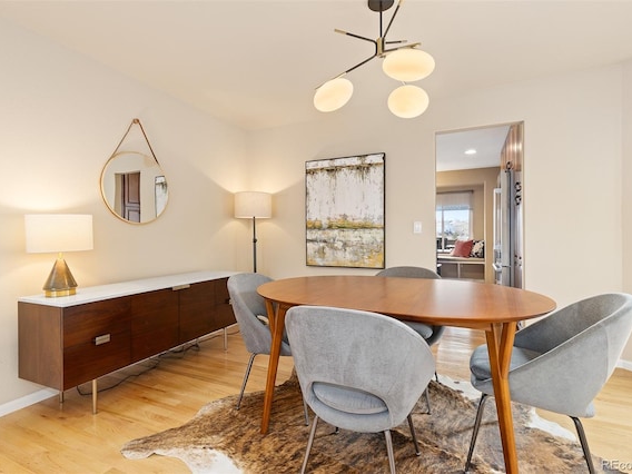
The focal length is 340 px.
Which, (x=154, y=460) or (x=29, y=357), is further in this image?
(x=29, y=357)

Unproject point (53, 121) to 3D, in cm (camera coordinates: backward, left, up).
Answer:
(-240, 184, 81)

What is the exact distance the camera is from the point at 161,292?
2.60 m

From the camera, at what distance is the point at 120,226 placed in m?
2.86

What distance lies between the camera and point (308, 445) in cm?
141

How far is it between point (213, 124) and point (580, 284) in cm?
394

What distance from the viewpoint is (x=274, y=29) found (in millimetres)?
2254

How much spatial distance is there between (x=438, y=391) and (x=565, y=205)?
77.3 inches

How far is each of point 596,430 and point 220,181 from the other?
3.81m

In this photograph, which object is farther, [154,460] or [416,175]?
[416,175]

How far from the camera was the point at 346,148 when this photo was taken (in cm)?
385

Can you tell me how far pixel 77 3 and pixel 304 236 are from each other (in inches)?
110

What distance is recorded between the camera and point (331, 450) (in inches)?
67.4

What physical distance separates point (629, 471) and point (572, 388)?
76 centimetres

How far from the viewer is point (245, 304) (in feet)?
6.85

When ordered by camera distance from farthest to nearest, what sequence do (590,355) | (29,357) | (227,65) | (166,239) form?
(166,239), (227,65), (29,357), (590,355)

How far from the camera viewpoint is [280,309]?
5.57ft

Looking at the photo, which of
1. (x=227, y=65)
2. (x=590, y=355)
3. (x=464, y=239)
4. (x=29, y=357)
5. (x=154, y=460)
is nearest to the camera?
(x=590, y=355)

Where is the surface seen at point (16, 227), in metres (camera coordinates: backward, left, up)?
(-2.19, 1.92, 0.06)

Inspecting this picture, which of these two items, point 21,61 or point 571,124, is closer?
point 21,61

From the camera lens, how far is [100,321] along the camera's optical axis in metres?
2.16

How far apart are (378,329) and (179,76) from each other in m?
2.83

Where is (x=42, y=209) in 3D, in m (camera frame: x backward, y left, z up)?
(-2.32, 1.86, 0.19)
